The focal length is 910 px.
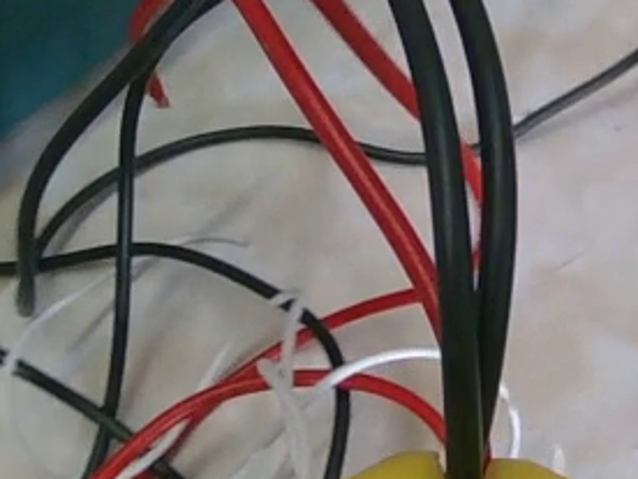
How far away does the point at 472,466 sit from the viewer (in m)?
0.081

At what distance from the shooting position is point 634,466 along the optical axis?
17.2cm

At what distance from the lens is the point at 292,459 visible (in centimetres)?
18.6

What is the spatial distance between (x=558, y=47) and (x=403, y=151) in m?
0.054

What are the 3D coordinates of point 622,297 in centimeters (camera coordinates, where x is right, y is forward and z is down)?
(6.6, 19.2, 1.3)

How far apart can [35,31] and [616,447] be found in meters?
0.159

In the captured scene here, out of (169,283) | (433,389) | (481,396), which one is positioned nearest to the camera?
(481,396)

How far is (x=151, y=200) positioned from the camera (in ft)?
0.756

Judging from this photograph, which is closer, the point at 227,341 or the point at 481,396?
the point at 481,396

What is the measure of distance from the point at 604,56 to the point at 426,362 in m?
0.098

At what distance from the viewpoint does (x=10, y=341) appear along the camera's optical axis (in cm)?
21.6

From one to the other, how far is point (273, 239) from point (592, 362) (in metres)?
0.078

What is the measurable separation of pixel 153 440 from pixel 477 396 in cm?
10.2

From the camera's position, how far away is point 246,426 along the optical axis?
193 millimetres

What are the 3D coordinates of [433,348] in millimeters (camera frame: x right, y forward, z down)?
(25, 194, 23)

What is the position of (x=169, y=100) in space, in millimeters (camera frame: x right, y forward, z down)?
(-39, 247, -37)

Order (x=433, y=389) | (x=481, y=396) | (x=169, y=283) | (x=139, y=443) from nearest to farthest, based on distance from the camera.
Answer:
1. (x=481, y=396)
2. (x=139, y=443)
3. (x=433, y=389)
4. (x=169, y=283)

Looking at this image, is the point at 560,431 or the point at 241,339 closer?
the point at 560,431

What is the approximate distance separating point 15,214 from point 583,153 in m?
0.140

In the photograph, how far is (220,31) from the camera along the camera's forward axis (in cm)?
26.0

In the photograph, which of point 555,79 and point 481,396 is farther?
point 555,79

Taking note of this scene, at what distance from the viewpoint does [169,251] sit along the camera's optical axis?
21.6 cm

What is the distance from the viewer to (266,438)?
0.191m
